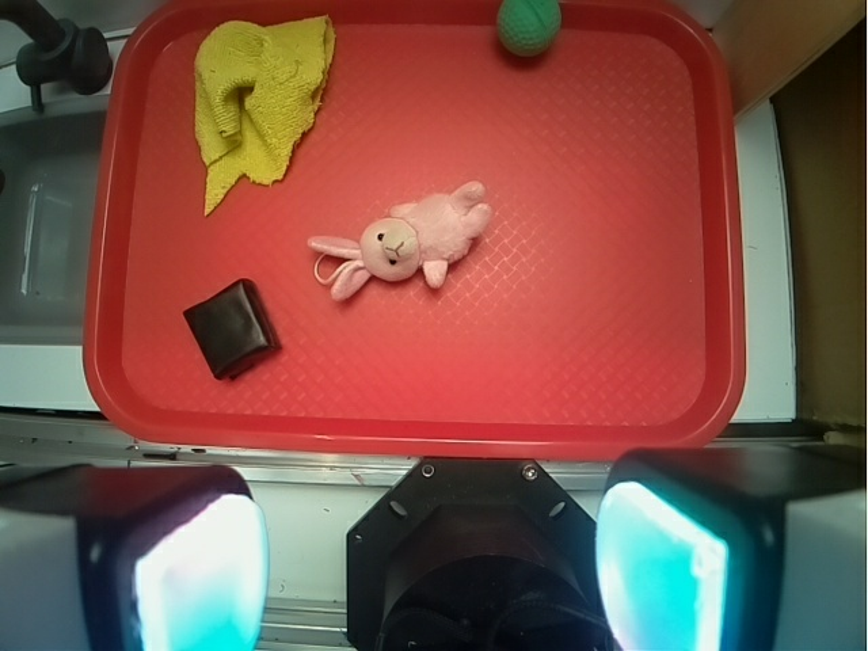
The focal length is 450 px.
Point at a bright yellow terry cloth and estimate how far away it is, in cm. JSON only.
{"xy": [262, 84], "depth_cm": 27.4}
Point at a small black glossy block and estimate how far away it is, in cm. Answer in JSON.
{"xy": [232, 328], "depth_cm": 26.0}
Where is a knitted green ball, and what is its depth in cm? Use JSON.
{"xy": [528, 25], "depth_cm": 26.3}
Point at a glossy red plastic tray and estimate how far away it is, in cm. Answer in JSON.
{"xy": [597, 270], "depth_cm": 28.4}
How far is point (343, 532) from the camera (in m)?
0.281
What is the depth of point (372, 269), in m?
0.262
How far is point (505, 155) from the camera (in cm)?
29.0
